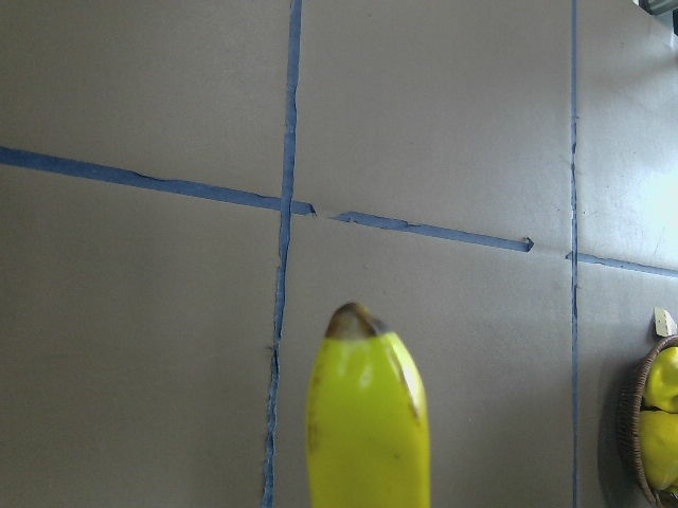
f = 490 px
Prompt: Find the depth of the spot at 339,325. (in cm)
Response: 18.7

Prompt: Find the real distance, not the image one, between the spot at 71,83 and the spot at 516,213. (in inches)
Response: 17.1

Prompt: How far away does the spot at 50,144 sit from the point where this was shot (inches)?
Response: 11.6

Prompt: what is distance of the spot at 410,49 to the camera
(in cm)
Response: 46.6

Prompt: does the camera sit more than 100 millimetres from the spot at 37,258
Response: yes

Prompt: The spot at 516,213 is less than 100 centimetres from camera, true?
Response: yes

